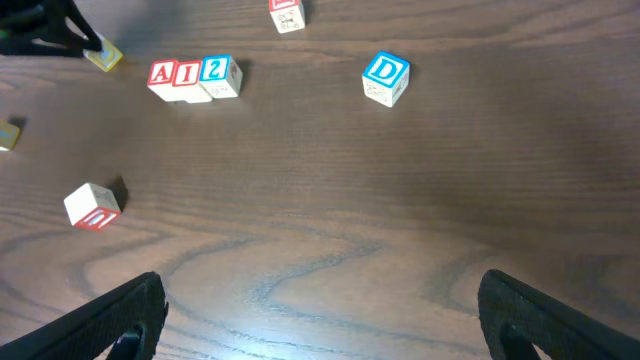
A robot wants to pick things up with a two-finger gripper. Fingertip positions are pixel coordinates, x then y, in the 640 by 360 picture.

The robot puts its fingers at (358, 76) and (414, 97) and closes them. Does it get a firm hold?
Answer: Yes

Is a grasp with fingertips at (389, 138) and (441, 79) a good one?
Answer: No

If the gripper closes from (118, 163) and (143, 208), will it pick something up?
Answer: No

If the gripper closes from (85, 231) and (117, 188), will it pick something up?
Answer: Yes

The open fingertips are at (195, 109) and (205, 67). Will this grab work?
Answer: Yes

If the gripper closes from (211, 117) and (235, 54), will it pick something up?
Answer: Yes

